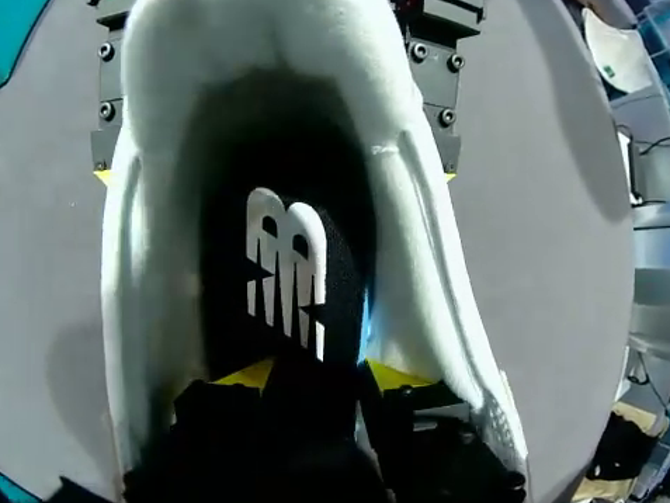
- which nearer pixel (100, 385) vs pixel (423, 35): Pixel (423, 35).
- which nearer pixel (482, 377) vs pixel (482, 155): Pixel (482, 377).
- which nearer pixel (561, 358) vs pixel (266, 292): Pixel (266, 292).
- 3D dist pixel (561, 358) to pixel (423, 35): 240 millimetres.
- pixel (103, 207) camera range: 123 millimetres.
